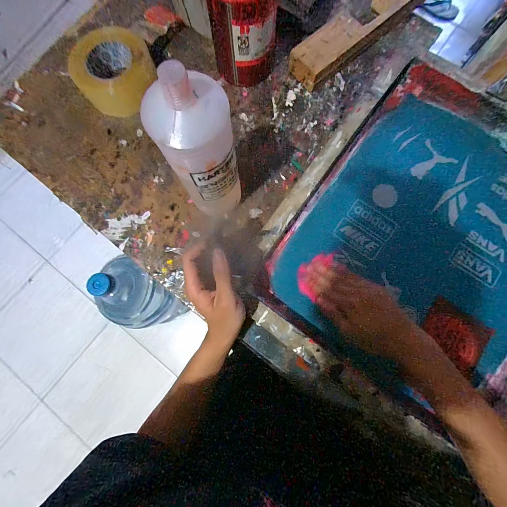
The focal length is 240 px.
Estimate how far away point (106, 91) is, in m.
0.407
